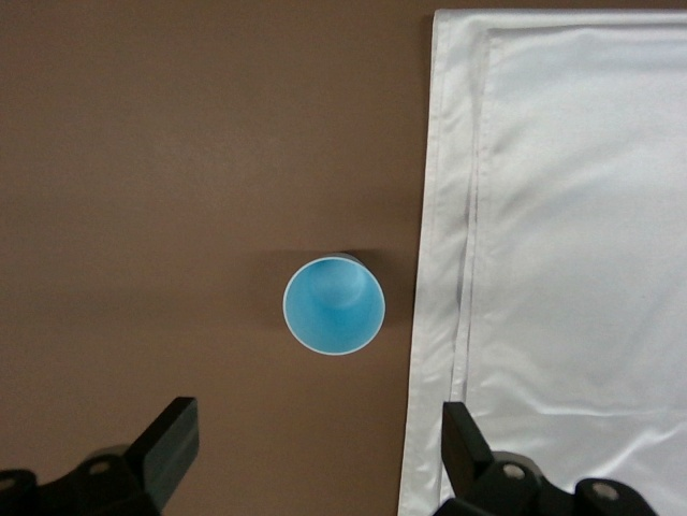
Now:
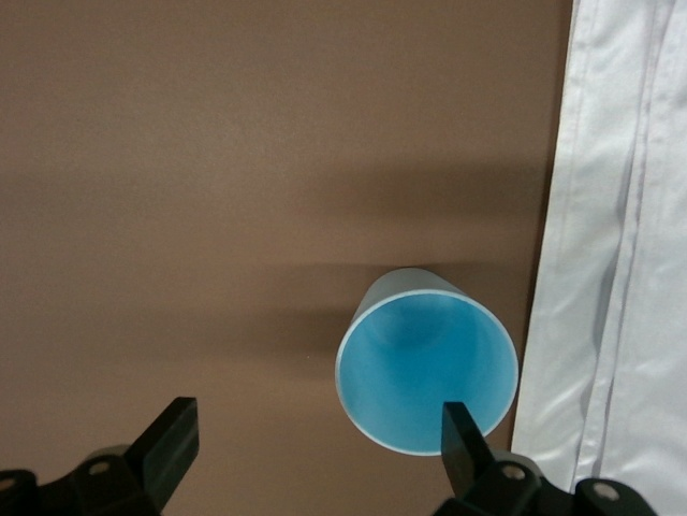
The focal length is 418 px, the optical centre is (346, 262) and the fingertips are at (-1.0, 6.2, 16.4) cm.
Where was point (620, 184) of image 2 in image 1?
[465, 199]
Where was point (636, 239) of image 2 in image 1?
[476, 233]
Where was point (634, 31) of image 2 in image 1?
[466, 109]
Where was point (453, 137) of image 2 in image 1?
[363, 168]
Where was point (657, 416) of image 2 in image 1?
[500, 348]
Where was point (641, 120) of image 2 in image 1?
[474, 161]
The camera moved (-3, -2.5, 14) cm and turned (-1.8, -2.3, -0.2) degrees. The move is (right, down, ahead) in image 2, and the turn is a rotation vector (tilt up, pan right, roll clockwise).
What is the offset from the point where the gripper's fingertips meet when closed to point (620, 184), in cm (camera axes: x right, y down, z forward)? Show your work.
Match in image 1: (465, 199)
Lens distortion: small
With the camera's turn undone = (465, 199) rotated by (1.8, 2.3, 0.2) degrees = (484, 185)
Disparity in x = 484 − 620 = -136 px
Pixels from centre = 484 − 346 = 138 px
Depth = (focal length × move right − pixels from centre × move ahead) / disparity = (418 × (-3) − 138 × 14) / (-136) = (-1254 − 1932) / (-136) = -3186 / (-136) = 23.4 cm
Right of the camera ≈ 15.6 cm
Down from the camera ≈ -4.4 cm
Offset = (right, down, depth) − fingertips = (15.6, -4.4, 23.4) − (-1.0, 6.2, 16.4) = (16.6, -10.6, 7.0) cm
If I closed now, would that point be between the fingertips? no
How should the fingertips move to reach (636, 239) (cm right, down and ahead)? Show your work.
Match in image 1: (476, 233)
Lens distortion: small
With the camera's turn undone = (476, 233) rotated by (1.8, 2.3, 0.2) degrees = (495, 220)
Disparity in x = 495 − 636 = -141 px
Pixels from centre = 495 − 346 = 149 px
Depth = (focal length × move right − pixels from centre × move ahead) / disparity = (418 × (-3) − 149 × 14) / (-141) = (-1254 − 2086) / (-141) = -3340 / (-141) = 23.7 cm
Right of the camera ≈ 16.6 cm
Down from the camera ≈ -1.3 cm
Offset = (right, down, depth) − fingertips = (16.6, -1.3, 23.7) − (-1.0, 6.2, 16.4) = (17.6, -7.5, 7.3) cm
If I closed now, would that point be between the fingertips? no
